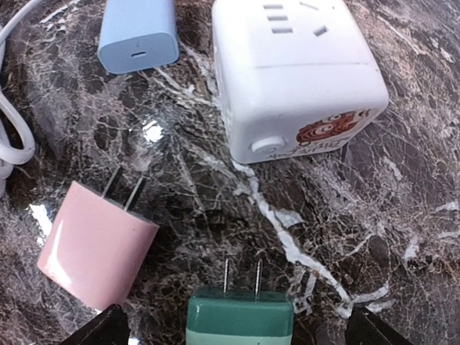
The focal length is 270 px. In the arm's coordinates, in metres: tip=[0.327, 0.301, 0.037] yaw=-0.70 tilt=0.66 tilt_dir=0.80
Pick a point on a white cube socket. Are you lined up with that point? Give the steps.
White cube socket: at (301, 84)
Going straight down, the gripper lands at: (238, 324)
Error right in the image ~ 0.017 m
Error up in the image ~ 0.078 m
Image right, in the arm's axes = (cos(yaw), sin(yaw)) = (cos(-0.70), sin(-0.70)) = (0.765, -0.644)
Image up, in the arm's axes = (-sin(yaw), cos(yaw)) = (0.644, 0.765)
Move = error right * image right + error up * image up = 0.017 * (0.765, -0.644) + 0.078 * (0.644, 0.765) = (0.063, 0.049) m
New position = tip + move = (0.327, 0.301) + (0.063, 0.049) = (0.390, 0.350) m
Length of the move = sqrt(0.063**2 + 0.049**2) = 0.080 m
Lined up (within 0.02 m)? 0.080 >= 0.02, so no
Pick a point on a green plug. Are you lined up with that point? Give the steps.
Green plug: at (238, 332)
Going straight down, the gripper lands at: (238, 324)
Error right in the image ~ 0.000 m
Error up in the image ~ -0.001 m
Image right, in the arm's axes = (cos(yaw), sin(yaw)) = (cos(-0.70), sin(-0.70)) = (0.765, -0.644)
Image up, in the arm's axes = (-sin(yaw), cos(yaw)) = (0.644, 0.765)
Move = error right * image right + error up * image up = 0.000 * (0.765, -0.644) + (-0.001) * (0.644, 0.765) = (-0.001, -0.001) m
New position = tip + move = (0.327, 0.301) + (-0.001, -0.001) = (0.326, 0.300) m
Length of the move = sqrt((-0.001)**2 + (-0.001)**2) = 0.001 m
Lined up (within 0.02 m)? 0.001 < 0.02, so yes
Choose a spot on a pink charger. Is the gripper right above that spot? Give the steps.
Pink charger: at (98, 244)
Going straight down, the gripper lands at: (238, 324)
Error right in the image ~ -0.055 m
Error up in the image ~ 0.030 m
Image right, in the arm's axes = (cos(yaw), sin(yaw)) = (cos(-0.70), sin(-0.70)) = (0.765, -0.644)
Image up, in the arm's axes = (-sin(yaw), cos(yaw)) = (0.644, 0.765)
Move = error right * image right + error up * image up = -0.055 * (0.765, -0.644) + 0.030 * (0.644, 0.765) = (-0.023, 0.058) m
New position = tip + move = (0.327, 0.301) + (-0.023, 0.058) = (0.304, 0.359) m
Length of the move = sqrt((-0.023)**2 + 0.058**2) = 0.062 m
Lined up (within 0.02 m)? 0.062 >= 0.02, so no
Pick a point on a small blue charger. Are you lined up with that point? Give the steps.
Small blue charger: at (139, 30)
Going straight down, the gripper lands at: (238, 324)
Error right in the image ~ -0.050 m
Error up in the image ~ 0.131 m
Image right, in the arm's axes = (cos(yaw), sin(yaw)) = (cos(-0.70), sin(-0.70)) = (0.765, -0.644)
Image up, in the arm's axes = (-sin(yaw), cos(yaw)) = (0.644, 0.765)
Move = error right * image right + error up * image up = -0.050 * (0.765, -0.644) + 0.131 * (0.644, 0.765) = (0.046, 0.132) m
New position = tip + move = (0.327, 0.301) + (0.046, 0.132) = (0.373, 0.433) m
Length of the move = sqrt(0.046**2 + 0.132**2) = 0.140 m
Lined up (within 0.02 m)? 0.140 >= 0.02, so no
